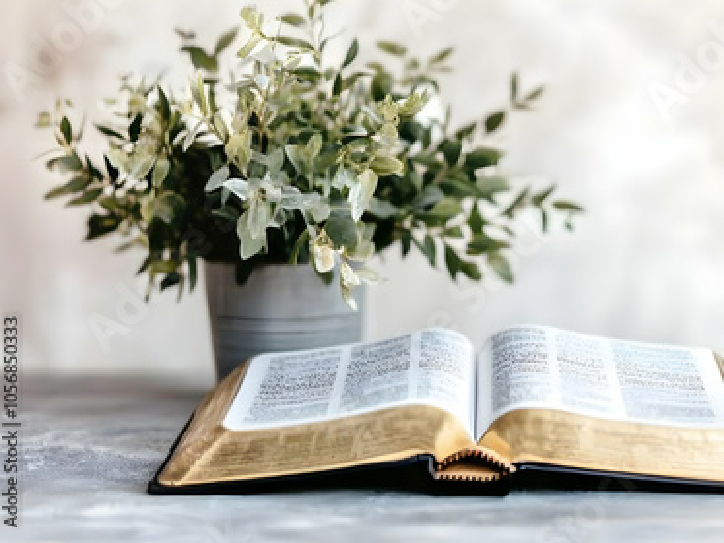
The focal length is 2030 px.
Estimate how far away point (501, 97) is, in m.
1.414
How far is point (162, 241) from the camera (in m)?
1.171
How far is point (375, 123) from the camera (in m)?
1.084
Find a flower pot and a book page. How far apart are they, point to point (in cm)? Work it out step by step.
Flower pot: at (274, 313), depth ≈ 118.7 cm
Book page: at (600, 379), depth ≈ 108.5 cm
Difference across the image ≈ 18.8 cm
Depth difference = 118.7 - 108.5 = 10.2 cm
Straight-line distance = √(difference across the image² + depth difference²) = √(18.8² + 10.2²) = 21.4 cm
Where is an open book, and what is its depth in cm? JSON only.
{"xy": [482, 419], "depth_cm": 103.9}
